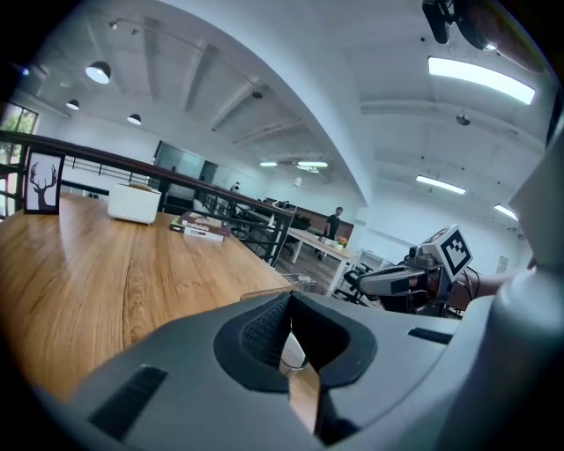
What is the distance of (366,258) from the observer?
158.15 inches

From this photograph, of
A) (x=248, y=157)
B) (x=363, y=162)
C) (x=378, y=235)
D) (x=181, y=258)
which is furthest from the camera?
(x=248, y=157)

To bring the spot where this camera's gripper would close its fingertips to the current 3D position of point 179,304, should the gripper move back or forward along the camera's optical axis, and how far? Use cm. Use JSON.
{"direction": "forward", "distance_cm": 9.4}

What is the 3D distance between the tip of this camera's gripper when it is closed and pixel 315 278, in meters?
2.596

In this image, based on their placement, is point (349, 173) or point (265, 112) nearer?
point (349, 173)

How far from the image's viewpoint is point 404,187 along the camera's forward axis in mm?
3514

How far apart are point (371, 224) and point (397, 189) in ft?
4.906

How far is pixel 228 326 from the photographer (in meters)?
0.064

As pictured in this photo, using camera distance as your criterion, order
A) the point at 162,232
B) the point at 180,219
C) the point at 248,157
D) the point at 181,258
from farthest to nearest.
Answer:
the point at 248,157, the point at 180,219, the point at 162,232, the point at 181,258

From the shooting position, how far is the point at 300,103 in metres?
1.167

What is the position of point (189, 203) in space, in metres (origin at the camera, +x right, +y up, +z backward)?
(-4.523, 1.014, -5.375)

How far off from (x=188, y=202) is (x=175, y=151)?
7.807ft

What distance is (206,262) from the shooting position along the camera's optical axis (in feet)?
1.278

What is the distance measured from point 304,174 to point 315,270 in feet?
14.571

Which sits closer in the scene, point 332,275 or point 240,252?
point 240,252

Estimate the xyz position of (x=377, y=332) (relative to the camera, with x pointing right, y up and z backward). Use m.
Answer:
(0.048, -0.057, -0.051)

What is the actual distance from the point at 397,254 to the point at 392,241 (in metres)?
0.410

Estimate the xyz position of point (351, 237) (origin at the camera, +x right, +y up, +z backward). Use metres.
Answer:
(2.236, -0.442, -4.437)

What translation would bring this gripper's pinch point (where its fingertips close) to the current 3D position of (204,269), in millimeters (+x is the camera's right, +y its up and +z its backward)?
(-256, -81, -240)

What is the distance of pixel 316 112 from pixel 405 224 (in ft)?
13.533

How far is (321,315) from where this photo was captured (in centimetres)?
7.5

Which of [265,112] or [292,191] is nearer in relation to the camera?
[265,112]

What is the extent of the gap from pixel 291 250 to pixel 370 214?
2978 mm

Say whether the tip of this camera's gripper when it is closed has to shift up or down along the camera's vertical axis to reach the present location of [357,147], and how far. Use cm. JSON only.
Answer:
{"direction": "up", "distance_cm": 166.5}

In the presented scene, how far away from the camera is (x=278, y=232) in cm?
169.2

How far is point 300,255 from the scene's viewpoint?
3.674 meters

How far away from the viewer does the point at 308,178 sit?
18.708 feet
